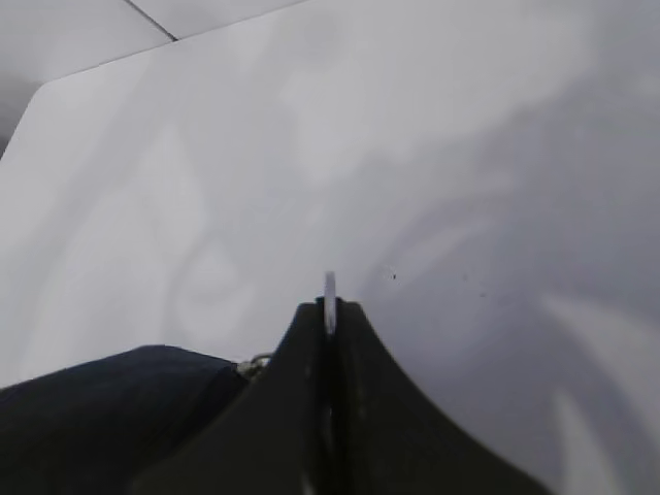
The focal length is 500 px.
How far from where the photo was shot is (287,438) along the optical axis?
6.7cm

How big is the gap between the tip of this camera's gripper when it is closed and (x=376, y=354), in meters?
0.031

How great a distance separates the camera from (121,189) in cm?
42.3

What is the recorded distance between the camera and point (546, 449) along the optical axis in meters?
0.186

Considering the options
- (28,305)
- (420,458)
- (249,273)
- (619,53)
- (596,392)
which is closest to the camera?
(420,458)

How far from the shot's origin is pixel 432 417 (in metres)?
0.073

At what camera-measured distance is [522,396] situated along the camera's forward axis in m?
0.197

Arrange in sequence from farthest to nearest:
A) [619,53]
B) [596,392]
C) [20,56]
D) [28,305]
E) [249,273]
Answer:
[20,56]
[28,305]
[249,273]
[619,53]
[596,392]

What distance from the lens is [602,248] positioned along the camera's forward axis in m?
0.200

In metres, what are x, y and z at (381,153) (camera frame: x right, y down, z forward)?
(0.027, -0.042, 0.283)

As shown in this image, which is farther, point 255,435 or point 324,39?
point 324,39

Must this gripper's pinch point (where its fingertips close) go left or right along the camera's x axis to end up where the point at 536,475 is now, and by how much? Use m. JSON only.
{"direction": "right", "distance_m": 0.075}

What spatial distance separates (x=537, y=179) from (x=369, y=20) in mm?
169

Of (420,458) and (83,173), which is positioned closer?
(420,458)

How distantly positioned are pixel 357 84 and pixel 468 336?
173mm

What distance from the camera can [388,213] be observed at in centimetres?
26.5

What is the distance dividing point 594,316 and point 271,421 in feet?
0.533

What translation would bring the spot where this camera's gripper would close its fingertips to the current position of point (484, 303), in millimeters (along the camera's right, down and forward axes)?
(67, 7, 97)

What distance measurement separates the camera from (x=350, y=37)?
0.335 m

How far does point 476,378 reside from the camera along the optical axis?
0.683ft

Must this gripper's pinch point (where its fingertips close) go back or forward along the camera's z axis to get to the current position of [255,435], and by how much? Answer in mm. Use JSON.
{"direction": "back", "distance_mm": 53}

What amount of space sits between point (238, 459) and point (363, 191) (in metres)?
0.225

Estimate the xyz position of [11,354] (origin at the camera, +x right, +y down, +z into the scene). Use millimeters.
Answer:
(-258, 101, 410)

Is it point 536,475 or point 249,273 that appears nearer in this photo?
point 536,475

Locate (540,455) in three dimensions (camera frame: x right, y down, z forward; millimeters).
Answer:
(76, 83, 186)

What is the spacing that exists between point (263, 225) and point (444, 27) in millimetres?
158

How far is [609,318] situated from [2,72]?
736 mm
